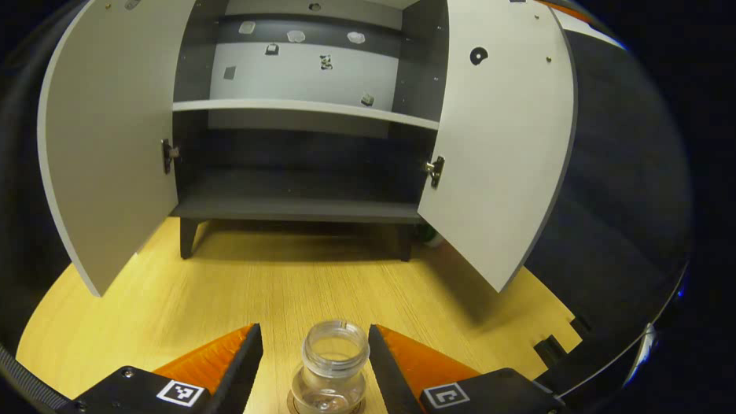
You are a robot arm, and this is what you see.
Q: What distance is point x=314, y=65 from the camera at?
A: About 0.539 m
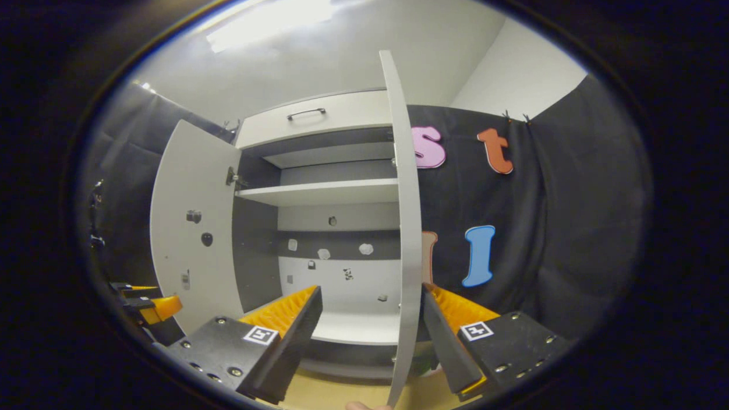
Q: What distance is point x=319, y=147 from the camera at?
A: About 0.523 m
